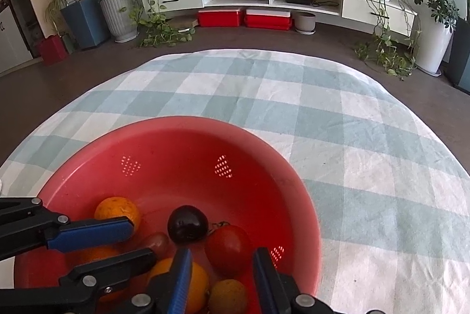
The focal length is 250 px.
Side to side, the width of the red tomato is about three centimetres.
